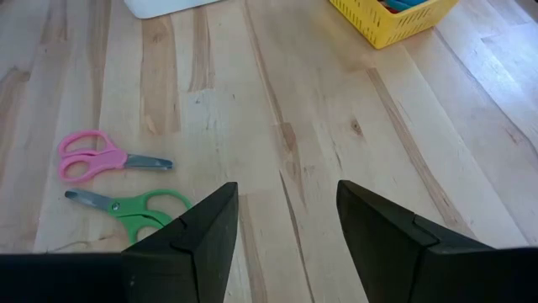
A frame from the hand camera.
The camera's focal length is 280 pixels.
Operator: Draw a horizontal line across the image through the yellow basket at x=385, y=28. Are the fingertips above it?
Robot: no
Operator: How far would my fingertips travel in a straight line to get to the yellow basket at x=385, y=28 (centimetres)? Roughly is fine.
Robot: 25 centimetres
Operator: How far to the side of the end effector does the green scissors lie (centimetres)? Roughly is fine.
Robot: 13 centimetres left
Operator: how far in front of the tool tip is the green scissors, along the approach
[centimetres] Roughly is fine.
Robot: 11 centimetres
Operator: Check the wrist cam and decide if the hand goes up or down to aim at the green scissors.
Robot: down
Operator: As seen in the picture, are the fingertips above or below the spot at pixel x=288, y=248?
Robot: above
